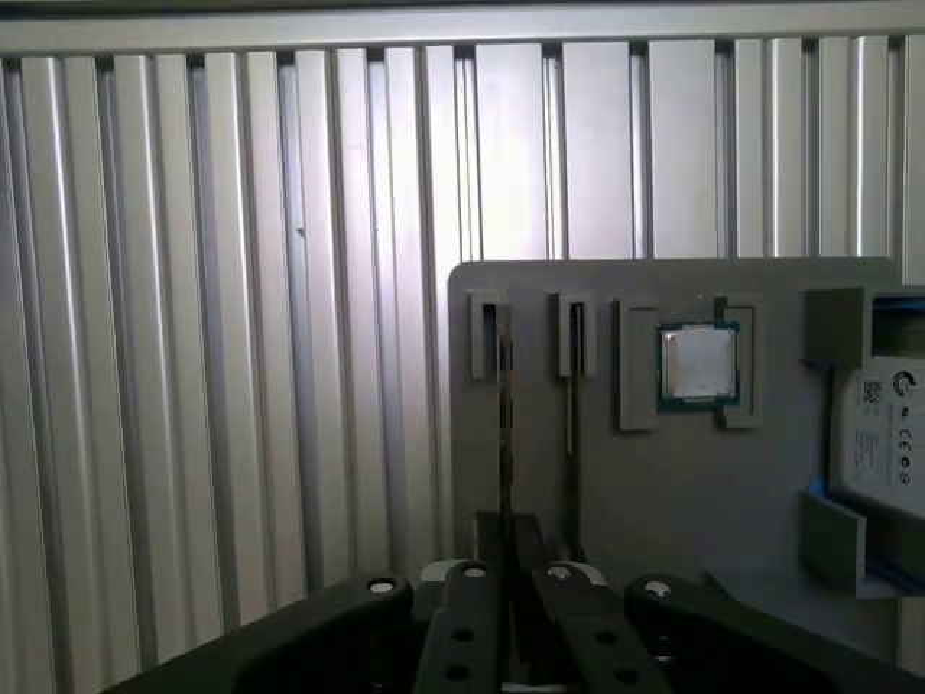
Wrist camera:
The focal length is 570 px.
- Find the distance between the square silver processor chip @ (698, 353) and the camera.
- 24.2 centimeters
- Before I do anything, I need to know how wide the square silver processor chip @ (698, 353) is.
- 3.2 centimeters
